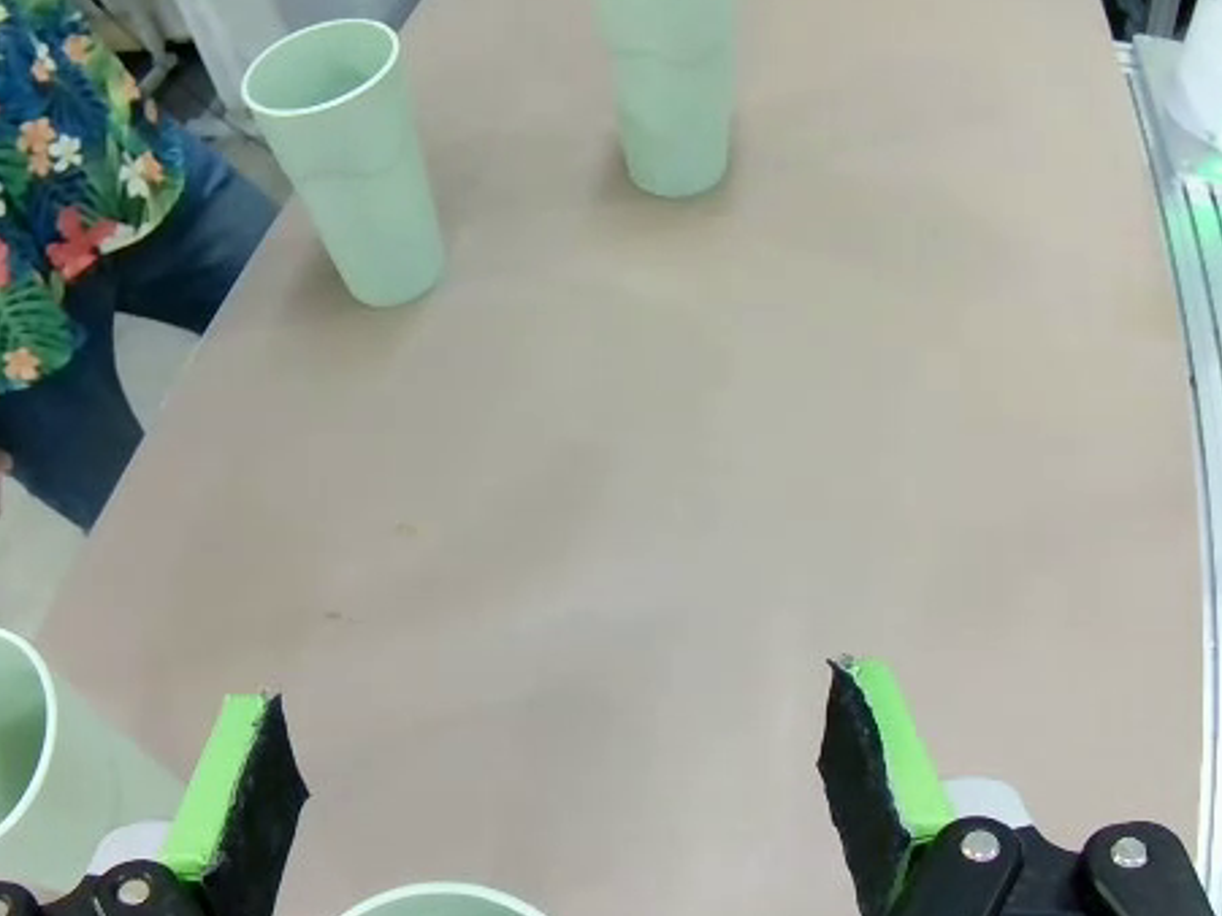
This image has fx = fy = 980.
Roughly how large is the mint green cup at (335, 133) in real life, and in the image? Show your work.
Actual span ≈ 17.1 cm
Edges: (313, 28), (372, 304)
Apparent span = √((372 − 313)² + (304 − 28)²) = 282 px
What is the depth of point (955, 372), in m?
0.50
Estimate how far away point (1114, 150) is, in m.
0.57
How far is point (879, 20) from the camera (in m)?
0.70
